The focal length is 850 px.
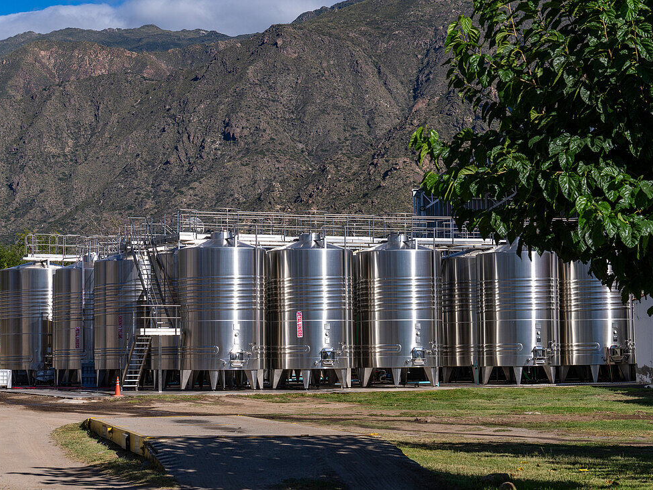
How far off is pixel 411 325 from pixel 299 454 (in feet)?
94.4

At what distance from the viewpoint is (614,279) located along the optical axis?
11.2m

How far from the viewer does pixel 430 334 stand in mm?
43471

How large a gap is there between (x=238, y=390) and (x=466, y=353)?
1278 centimetres

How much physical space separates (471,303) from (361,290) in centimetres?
635

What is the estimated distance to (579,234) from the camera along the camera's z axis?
27.4 ft

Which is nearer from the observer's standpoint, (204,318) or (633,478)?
(633,478)

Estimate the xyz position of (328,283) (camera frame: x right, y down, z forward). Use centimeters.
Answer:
(10, 192, 4266)

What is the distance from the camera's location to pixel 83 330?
164 feet

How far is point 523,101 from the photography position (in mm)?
10032

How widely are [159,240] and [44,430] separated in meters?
23.1

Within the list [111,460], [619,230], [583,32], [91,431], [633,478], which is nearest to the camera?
[619,230]

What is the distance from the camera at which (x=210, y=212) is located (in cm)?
5925

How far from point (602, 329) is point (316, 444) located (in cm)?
3292

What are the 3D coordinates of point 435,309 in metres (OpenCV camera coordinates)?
(5.65, 3.36, 43.88)

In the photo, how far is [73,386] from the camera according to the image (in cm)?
5084

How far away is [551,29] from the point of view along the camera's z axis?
1019 centimetres

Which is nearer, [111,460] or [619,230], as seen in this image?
[619,230]

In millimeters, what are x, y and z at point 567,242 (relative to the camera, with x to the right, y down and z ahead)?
(2675, -30, 9407)

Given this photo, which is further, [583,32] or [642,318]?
[642,318]

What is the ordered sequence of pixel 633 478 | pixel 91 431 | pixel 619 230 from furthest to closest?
pixel 91 431 > pixel 633 478 > pixel 619 230

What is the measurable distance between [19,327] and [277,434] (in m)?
39.8

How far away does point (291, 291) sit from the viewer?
140ft
